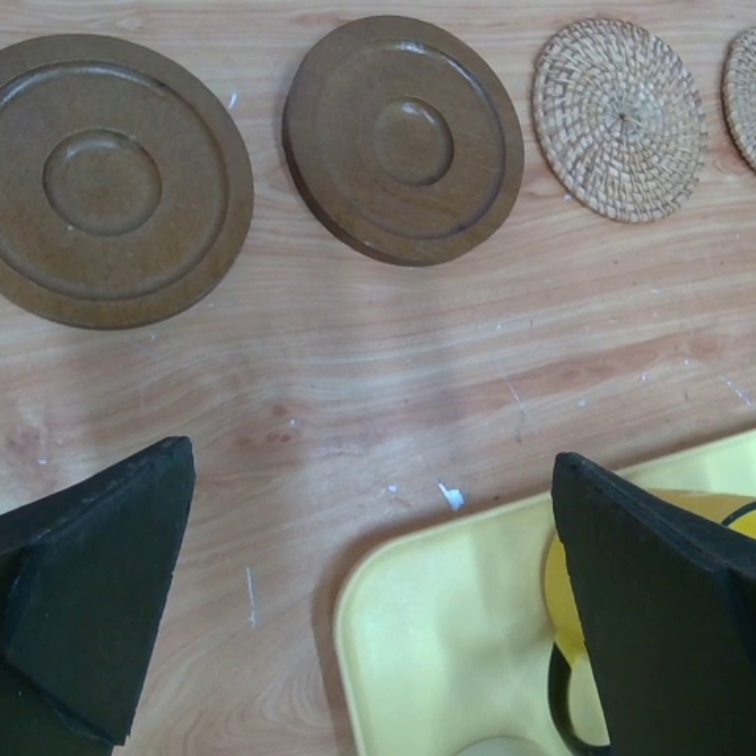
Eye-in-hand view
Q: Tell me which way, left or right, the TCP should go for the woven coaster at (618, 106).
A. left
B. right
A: B.
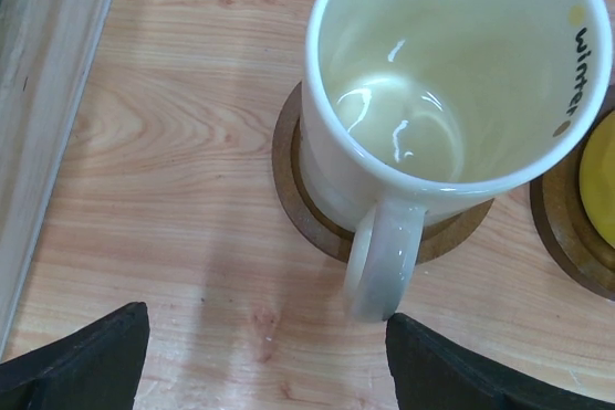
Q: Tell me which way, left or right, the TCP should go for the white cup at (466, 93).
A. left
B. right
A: B.
